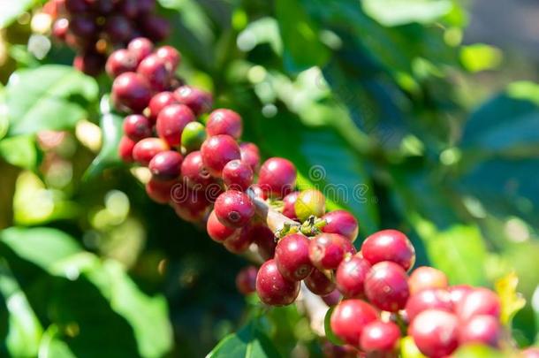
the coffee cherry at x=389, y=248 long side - 1.6 centimeters
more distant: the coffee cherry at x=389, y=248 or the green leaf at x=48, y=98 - the green leaf
